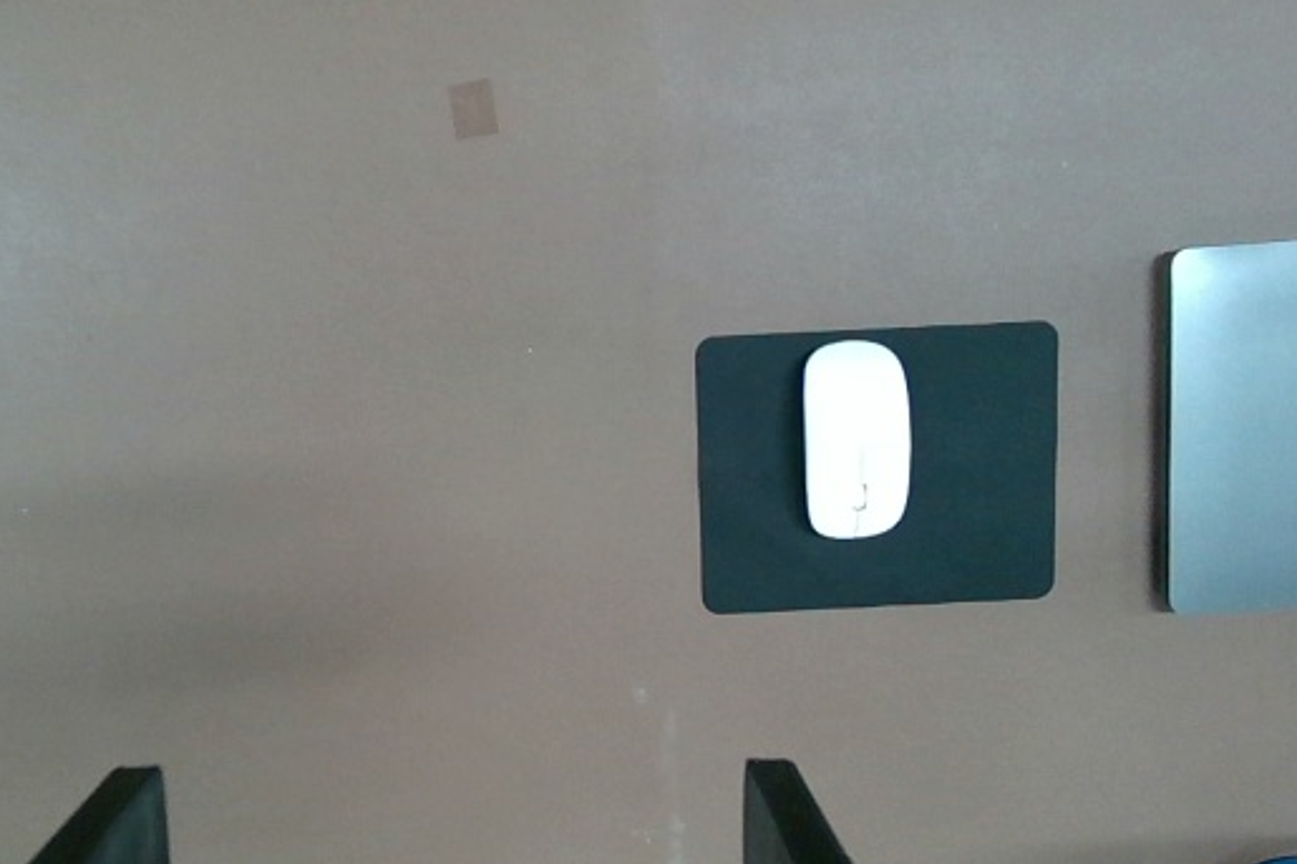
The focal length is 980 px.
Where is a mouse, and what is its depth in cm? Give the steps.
Position in the image: (857, 399)
Opposite edges: (857, 341), (857, 537)
Apparent size = 537 − 341 = 196 px
Real size ≈ 11.2 cm
Distance from the camera = focal length × real size ÷ apparent size = 980 × 11.2 ÷ 196 = 56.0 cm
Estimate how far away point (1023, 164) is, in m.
0.543
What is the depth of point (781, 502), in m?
0.567
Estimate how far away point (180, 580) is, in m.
0.573
